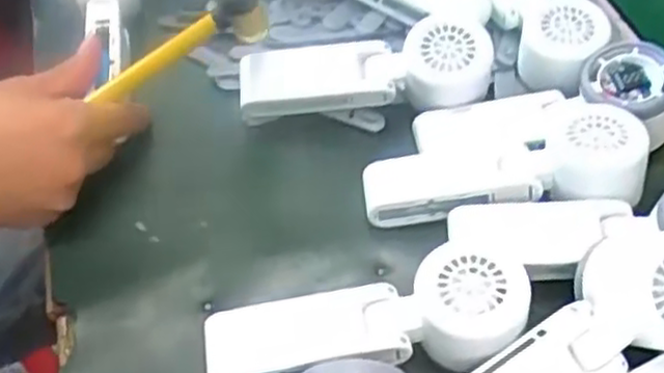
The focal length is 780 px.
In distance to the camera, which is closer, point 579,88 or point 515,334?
point 515,334

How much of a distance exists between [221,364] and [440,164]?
18.3 cm

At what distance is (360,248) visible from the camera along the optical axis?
47.0cm

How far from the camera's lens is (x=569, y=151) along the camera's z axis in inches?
18.12

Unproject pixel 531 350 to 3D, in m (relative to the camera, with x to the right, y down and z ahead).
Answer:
(0.097, 0.079, 0.378)

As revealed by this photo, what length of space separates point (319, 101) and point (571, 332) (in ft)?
0.761

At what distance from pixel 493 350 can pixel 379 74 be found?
0.213 meters

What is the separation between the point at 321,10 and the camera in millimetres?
590

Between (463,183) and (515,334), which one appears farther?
(463,183)

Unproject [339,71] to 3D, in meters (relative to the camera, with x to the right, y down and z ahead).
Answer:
(0.005, -0.077, 0.520)

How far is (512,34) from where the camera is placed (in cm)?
57.9

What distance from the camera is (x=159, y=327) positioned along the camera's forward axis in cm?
42.8

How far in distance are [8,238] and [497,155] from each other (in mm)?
374

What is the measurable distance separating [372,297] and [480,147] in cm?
13.2

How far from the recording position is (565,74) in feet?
1.712

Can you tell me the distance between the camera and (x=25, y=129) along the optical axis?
414 mm

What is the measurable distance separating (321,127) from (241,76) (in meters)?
0.067

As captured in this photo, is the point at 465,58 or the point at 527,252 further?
the point at 465,58

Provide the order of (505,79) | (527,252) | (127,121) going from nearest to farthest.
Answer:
(527,252) → (127,121) → (505,79)

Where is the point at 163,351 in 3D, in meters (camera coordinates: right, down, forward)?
(-0.090, 0.088, 0.416)

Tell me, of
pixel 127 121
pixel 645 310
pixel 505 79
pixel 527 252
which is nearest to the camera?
pixel 645 310

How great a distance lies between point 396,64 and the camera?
0.522 m

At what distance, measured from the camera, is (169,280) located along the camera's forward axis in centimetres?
44.6
